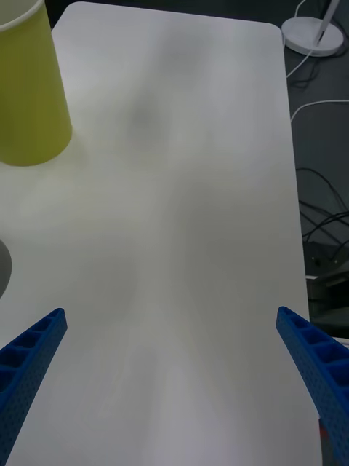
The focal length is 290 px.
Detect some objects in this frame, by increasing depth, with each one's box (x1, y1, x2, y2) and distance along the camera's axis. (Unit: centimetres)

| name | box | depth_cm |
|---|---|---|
| yellow paper cup | [0, 0, 72, 165] | 45.7 |
| black cable | [302, 211, 349, 242] | 137.6 |
| white lamp base | [281, 17, 343, 57] | 212.3 |

